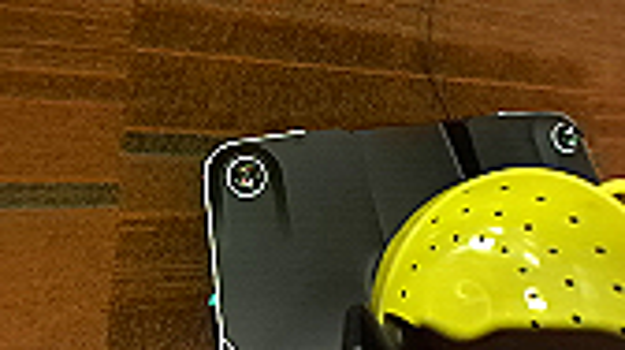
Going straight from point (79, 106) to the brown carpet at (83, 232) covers 0.26 meters.
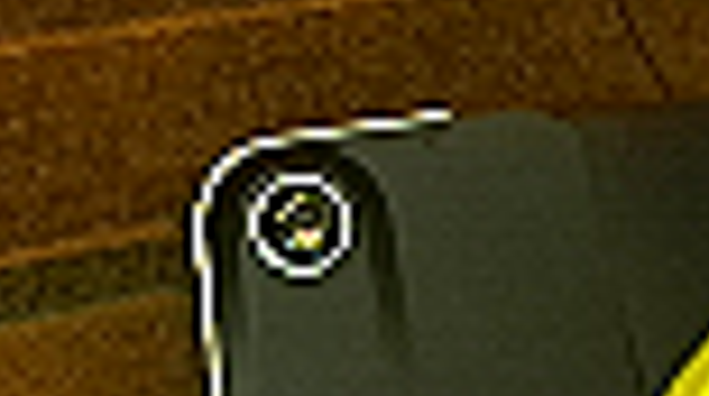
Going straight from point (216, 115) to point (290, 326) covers 0.38 meters.
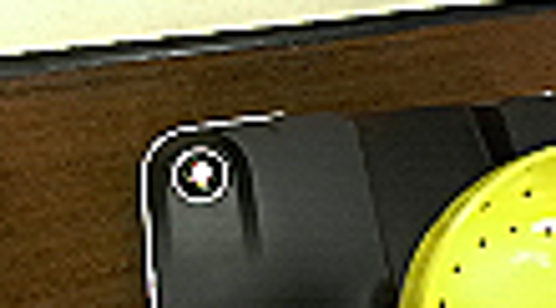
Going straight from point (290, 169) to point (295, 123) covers 0.05 meters.
